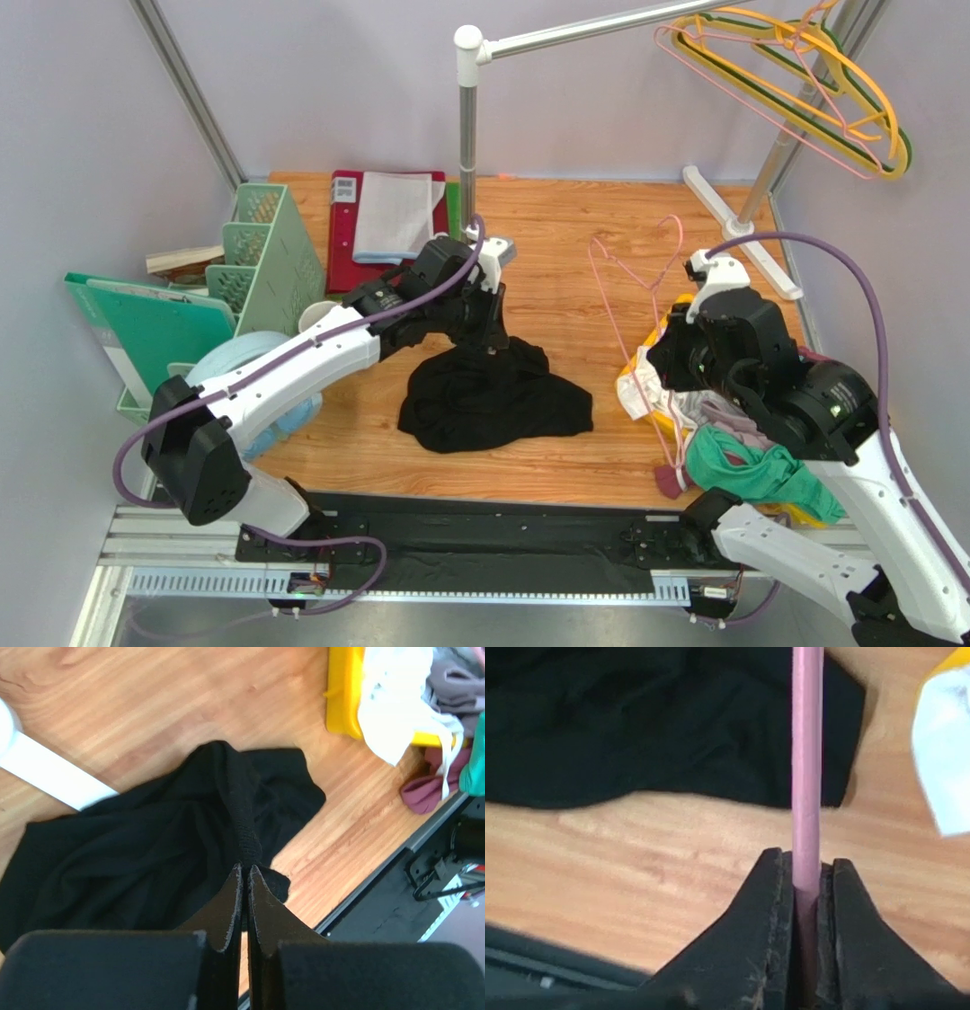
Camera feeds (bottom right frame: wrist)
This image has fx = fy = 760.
1. Let me know the depth of pixel <622, 974>. In centimeters, please. Round it.
Roughly 46 cm from the viewpoint.
2. What depth would a depth sensor at the camera report for pixel <892, 883>, in centimeters? Round it.
It's roughly 41 cm from the lens.
3. Pixel <485, 716> is less than 30 cm from camera, true?
No
4. What's the depth to pixel <501, 832>, in centimeters? Round it.
Around 48 cm.
